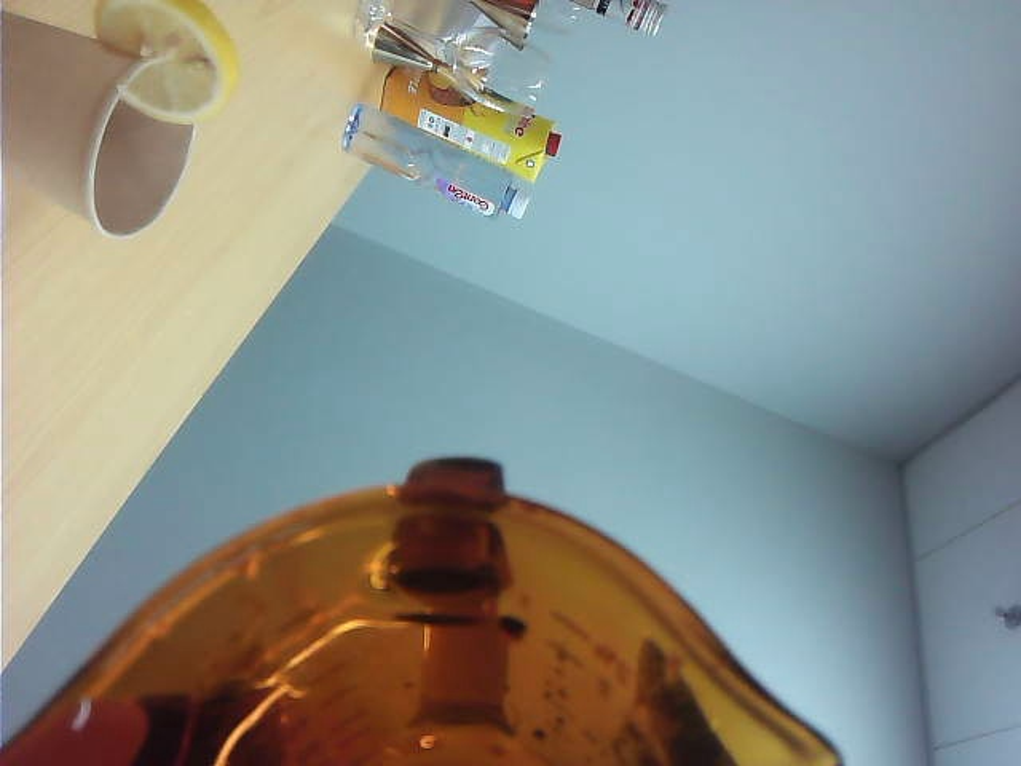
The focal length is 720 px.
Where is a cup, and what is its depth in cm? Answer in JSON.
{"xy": [112, 163], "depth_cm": 32.2}
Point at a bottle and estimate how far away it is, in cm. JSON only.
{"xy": [377, 136], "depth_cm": 89.3}
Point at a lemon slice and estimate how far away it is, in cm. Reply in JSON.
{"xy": [185, 80], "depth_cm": 28.6}
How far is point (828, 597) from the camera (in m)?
2.404
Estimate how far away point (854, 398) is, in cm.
268.1
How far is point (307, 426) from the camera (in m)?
2.081
